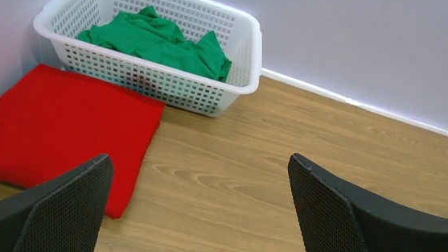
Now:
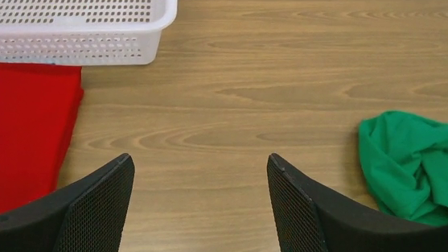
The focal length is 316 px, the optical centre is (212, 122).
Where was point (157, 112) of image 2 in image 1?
[215, 158]
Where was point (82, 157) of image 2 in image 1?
[149, 175]
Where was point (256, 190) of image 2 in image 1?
[287, 245]
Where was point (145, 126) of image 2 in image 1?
[204, 166]
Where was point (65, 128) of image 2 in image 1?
[146, 147]
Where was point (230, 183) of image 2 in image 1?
[267, 233]
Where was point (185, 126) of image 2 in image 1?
[236, 177]
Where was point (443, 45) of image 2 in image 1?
[443, 175]
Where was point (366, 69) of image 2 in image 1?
[382, 175]
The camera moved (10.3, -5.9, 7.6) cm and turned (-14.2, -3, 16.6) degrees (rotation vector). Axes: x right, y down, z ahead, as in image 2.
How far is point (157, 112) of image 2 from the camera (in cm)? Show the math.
Match in image 1: (215, 158)
Lens distortion: small
With the camera's turn undone = (215, 158) rotated by (14.2, 3, -16.6) degrees = (230, 76)
Parallax in x = 230 - 157 = 73 px
Pixels from centre = 230 - 212 = 18 px
Depth = (focal length * move right - pixels from centre * move ahead) / parallax = (316 * 10.3 - 18 * 7.6) / 73 = (3254.8 - 136.8) / 73 = 3118 / 73 = 42.7 cm
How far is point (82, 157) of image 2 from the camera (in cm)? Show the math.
Match in image 1: (149, 175)
Lens distortion: small
With the camera's turn undone = (149, 175) rotated by (14.2, 3, -16.6) degrees = (173, 110)
Parallax in x = 173 - 82 = 91 px
Pixels from centre = 173 - 212 = -39 px
Depth = (focal length * move right - pixels from centre * move ahead) / parallax = (316 * 10.3 - (-39) * 7.6) / 91 = (3254.8 - (-296.4)) / 91 = 3551.2 / 91 = 39.0 cm
